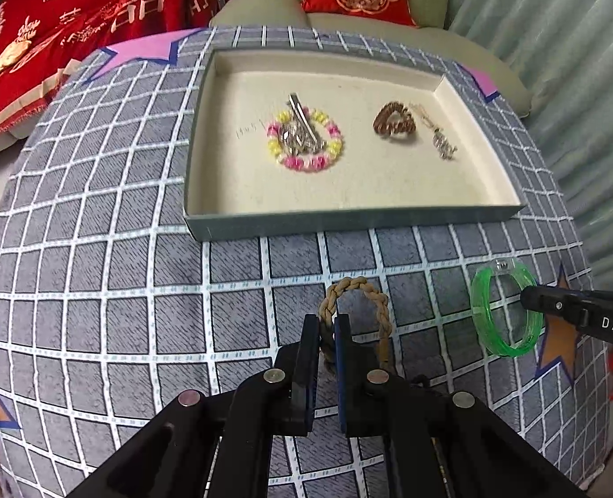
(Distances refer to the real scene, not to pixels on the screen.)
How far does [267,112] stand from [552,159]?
2.952ft

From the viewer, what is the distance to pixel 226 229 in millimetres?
162

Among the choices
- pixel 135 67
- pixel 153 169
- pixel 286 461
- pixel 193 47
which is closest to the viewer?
pixel 286 461

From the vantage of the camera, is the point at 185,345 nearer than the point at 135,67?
Yes

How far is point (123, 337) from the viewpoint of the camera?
0.466 feet

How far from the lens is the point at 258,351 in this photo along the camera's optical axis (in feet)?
0.51

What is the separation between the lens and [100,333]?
0.14 metres

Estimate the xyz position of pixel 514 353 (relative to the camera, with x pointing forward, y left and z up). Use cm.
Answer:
(13.4, -13.7, -7.0)

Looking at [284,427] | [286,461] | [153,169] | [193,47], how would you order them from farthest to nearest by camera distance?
[193,47], [153,169], [286,461], [284,427]

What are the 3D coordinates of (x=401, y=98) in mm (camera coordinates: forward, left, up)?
(276, -109, 179)

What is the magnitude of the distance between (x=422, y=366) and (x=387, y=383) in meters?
0.12

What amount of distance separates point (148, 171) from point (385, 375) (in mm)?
216

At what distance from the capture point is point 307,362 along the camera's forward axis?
3.26 inches

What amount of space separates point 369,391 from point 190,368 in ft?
0.39

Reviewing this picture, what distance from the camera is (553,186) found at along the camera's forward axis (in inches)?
11.32

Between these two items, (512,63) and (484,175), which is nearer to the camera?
(484,175)

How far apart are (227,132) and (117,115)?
0.14 m

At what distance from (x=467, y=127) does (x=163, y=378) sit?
1.235 feet

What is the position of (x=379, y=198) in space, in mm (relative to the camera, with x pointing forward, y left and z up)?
(209, -58, 40)

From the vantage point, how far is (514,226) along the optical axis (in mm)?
232

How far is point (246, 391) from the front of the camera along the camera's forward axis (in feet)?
0.22

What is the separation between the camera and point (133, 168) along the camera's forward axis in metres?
0.19

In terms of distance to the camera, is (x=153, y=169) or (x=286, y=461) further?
(x=153, y=169)
